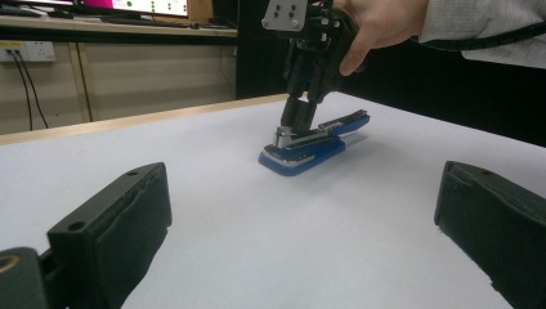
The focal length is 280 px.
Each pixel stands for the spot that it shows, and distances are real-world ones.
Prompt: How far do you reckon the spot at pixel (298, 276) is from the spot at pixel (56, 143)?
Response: 33.3 cm

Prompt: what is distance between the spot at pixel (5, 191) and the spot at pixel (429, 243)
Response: 38.3 cm

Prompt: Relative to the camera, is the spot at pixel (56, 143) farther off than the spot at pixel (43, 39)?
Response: no

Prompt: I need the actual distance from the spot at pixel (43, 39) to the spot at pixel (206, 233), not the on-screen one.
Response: 125.3 cm

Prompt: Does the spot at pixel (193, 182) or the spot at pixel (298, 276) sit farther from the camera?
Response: the spot at pixel (193, 182)

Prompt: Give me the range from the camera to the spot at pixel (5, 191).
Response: 25.3 cm

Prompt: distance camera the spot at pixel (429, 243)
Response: 24.3 cm

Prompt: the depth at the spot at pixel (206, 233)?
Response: 22.9 cm

